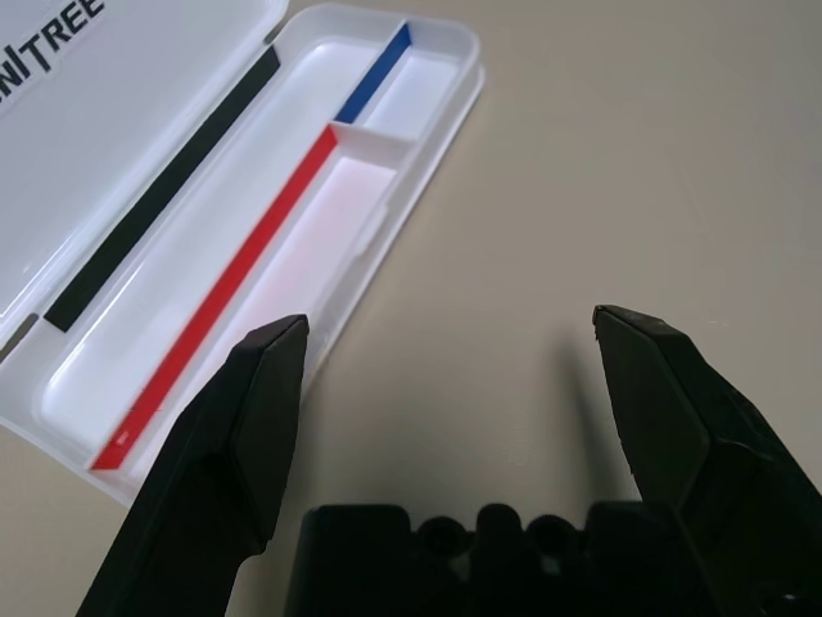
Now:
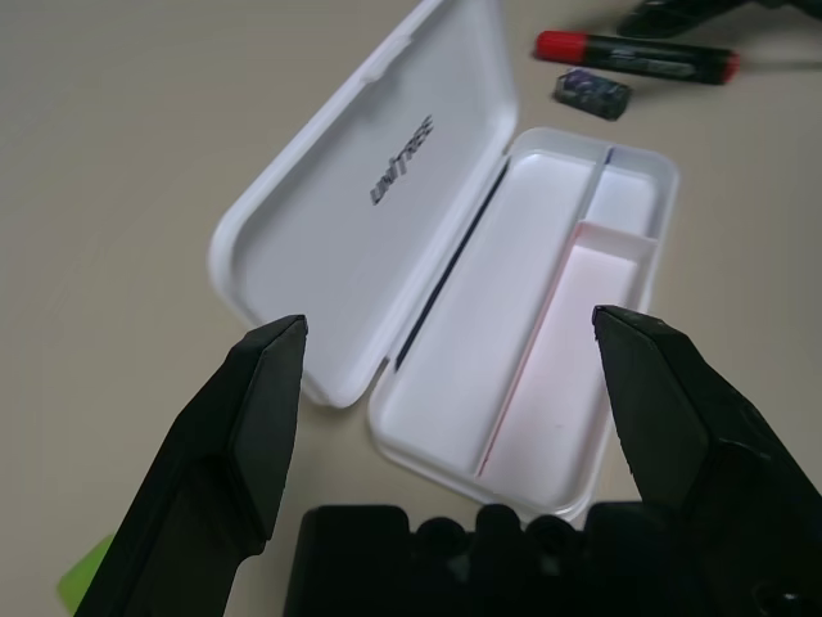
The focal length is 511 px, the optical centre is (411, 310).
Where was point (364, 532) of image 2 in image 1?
on the gripper
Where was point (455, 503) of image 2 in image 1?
hidden
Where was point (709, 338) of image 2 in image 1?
[773, 175]
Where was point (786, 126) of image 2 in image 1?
out of view
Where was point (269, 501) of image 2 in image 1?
on the gripper
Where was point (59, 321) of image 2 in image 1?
out of view
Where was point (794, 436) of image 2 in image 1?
out of view
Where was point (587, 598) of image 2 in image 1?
on the gripper
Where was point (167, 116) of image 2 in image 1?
out of view
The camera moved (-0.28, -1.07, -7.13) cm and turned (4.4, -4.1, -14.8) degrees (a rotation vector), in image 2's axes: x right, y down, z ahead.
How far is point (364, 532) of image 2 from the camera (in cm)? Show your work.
In image 1: it moves with the camera, so can't triangulate
Estimated depth ≈ 6.4 cm
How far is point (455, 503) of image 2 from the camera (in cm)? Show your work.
In image 1: hidden, so can't triangulate
Estimated depth ≈ 17.9 cm
